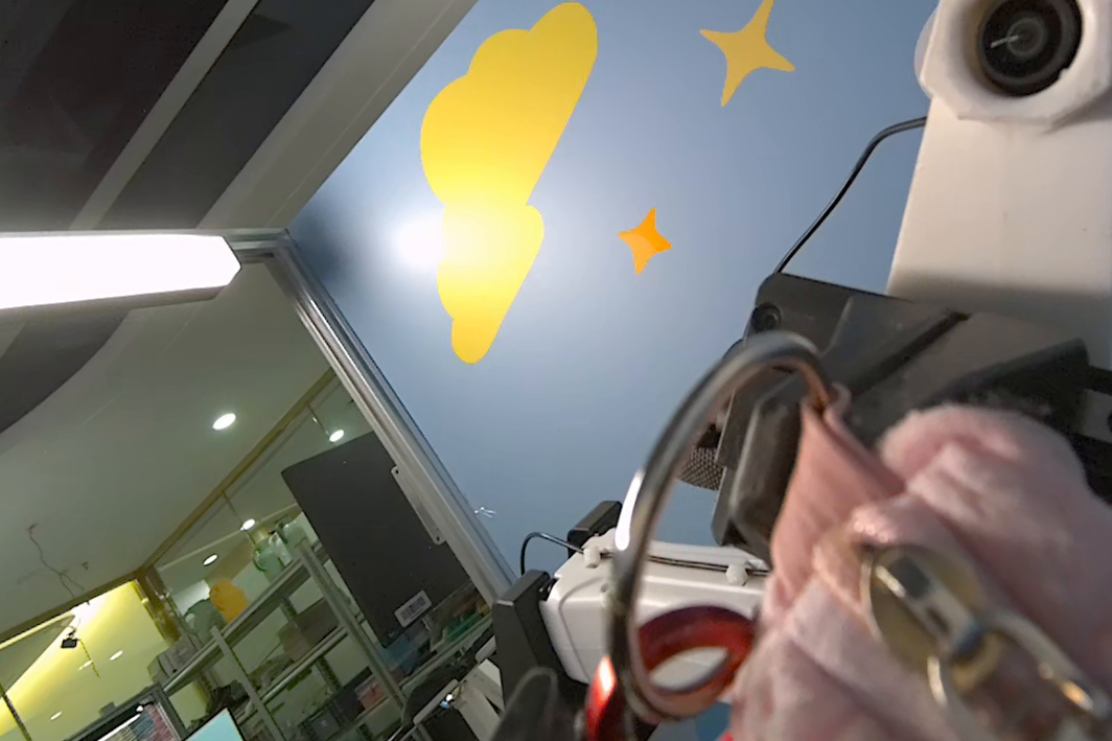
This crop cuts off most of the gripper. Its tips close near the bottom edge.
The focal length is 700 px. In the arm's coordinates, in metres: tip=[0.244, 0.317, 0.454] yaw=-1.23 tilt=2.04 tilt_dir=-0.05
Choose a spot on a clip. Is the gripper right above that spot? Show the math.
Clip: pixel (688, 625)
Where the gripper would land: (664, 710)
Error right in the image ≈ 0.008 m
Error up in the image ≈ 0.004 m
Image right, in the arm's axes = (cos(yaw), sin(yaw)) = (cos(-1.23), sin(-1.23)) = (0.334, -0.942)
Image up, in the arm's axes = (-sin(yaw), cos(yaw)) = (0.942, 0.334)
Move = error right × image right + error up × image up = 0.008 × (0.334, -0.942) + 0.004 × (0.942, 0.334) = (0.006, -0.006) m
New position = tip + move = (0.244, 0.317) + (0.006, -0.006) = (0.250, 0.311) m
Distance to move = √(0.006² + (-0.006)²) = 0.008 m
Lined up (within 0.02 m)? 0.008 < 0.02, so yes
